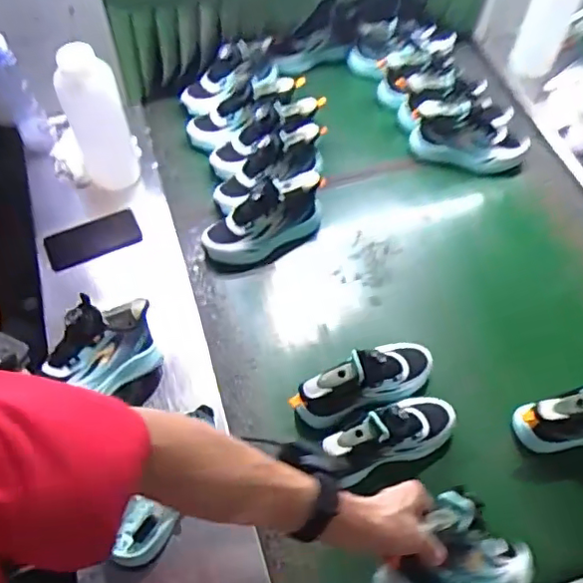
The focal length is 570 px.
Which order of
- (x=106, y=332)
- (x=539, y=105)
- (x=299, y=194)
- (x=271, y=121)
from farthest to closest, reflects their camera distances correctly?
(x=539, y=105)
(x=271, y=121)
(x=299, y=194)
(x=106, y=332)

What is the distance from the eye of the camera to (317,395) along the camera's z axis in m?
0.80

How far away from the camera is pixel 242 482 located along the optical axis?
46.5 cm

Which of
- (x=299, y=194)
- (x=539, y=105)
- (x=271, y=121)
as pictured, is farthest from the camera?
(x=539, y=105)

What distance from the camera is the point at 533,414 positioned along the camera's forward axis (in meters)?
0.79

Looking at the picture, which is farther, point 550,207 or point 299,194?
point 550,207

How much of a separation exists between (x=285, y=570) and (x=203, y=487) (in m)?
0.39

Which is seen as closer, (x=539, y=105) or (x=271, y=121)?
(x=271, y=121)

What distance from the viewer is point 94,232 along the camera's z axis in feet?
3.46

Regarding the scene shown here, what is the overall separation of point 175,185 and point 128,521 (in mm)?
637

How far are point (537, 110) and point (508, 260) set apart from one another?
1.263 feet

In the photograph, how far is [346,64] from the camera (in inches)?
53.41

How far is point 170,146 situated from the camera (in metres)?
1.22

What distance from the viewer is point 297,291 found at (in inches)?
40.19

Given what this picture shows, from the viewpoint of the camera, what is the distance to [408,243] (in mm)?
1094

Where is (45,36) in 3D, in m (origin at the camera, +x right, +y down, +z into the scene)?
(-0.433, -0.446, 1.049)

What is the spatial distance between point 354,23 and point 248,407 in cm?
86.8

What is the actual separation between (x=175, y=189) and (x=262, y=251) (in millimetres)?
233

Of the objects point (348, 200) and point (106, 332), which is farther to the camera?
point (348, 200)

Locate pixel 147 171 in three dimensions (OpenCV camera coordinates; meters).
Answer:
(-0.278, -0.230, 1.134)

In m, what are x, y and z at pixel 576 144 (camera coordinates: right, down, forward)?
(0.573, -0.295, 1.175)

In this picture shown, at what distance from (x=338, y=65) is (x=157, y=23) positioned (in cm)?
43.4

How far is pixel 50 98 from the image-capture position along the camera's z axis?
45.95 inches
